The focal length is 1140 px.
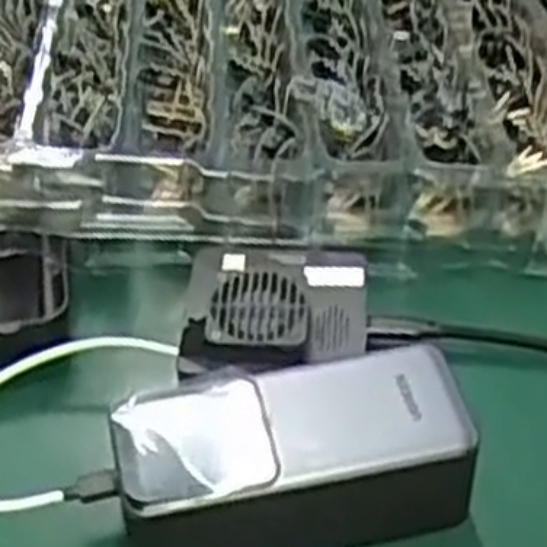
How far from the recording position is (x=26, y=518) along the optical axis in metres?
0.432

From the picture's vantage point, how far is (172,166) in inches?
19.34

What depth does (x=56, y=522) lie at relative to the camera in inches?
17.03

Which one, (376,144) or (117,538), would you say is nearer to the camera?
(117,538)

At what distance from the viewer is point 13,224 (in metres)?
0.490

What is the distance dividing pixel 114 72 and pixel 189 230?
0.102 metres

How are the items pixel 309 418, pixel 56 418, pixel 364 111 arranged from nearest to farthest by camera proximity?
pixel 309 418
pixel 56 418
pixel 364 111

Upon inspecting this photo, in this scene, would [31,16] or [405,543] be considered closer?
[405,543]

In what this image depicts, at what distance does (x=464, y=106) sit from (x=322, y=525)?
22.0cm

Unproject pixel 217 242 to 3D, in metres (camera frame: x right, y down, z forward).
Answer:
(-0.025, -0.014, 0.498)

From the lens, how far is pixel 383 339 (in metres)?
0.498

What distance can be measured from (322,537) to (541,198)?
0.195 m

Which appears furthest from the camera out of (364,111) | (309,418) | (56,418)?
(364,111)

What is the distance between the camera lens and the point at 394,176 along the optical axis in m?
0.501

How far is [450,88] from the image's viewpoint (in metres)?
0.546

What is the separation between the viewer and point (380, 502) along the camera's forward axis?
1.384ft

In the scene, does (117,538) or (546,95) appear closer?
(117,538)

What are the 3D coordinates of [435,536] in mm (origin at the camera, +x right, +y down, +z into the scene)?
(62, 100, 441)

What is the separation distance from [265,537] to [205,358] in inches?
2.90

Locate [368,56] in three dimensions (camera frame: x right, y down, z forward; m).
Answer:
(0.047, -0.108, 0.564)

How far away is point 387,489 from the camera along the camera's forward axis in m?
0.417

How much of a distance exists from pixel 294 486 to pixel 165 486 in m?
0.046

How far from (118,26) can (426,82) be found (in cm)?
16.2
